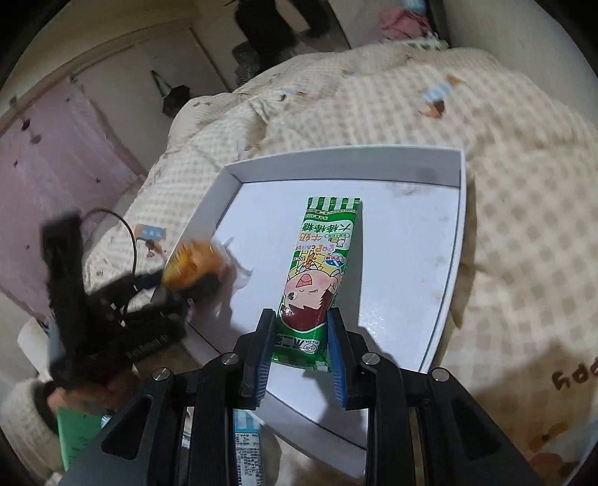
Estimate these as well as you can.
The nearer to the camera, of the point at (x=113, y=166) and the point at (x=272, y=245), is the point at (x=272, y=245).
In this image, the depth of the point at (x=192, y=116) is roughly 25.9 inches.
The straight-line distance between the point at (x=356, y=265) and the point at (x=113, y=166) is 69.8 inches.
